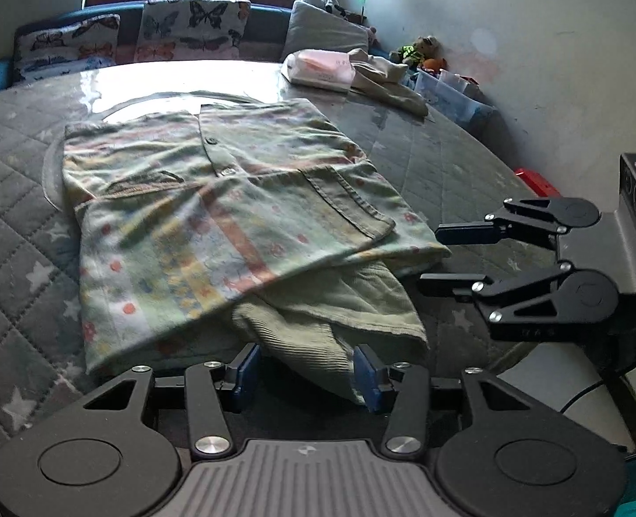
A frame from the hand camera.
### What's the depth of the point at (243, 352) in this frame?
[A] 21 cm
[B] 13 cm
B

### What's the depth of the shirt at (227, 226) in this frame?
[A] 11 cm
[B] 6 cm
[C] 3 cm
[D] 22 cm
D

### What's the depth of the point at (127, 213) in this frame?
[A] 20 cm
[B] 36 cm
A

### What's the depth of the point at (184, 20) in this frame?
[A] 90 cm
[B] 131 cm
B

### What's the depth of the point at (456, 73) in this frame?
[A] 167 cm
[B] 255 cm
A

